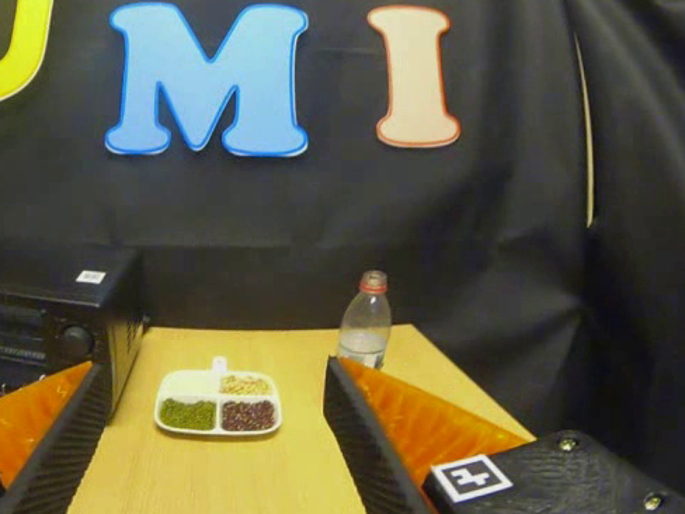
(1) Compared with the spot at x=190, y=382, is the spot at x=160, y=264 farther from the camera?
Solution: Yes.
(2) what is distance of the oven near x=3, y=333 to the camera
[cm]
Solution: 48.4
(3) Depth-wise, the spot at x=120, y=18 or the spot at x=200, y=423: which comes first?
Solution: spot at x=200, y=423
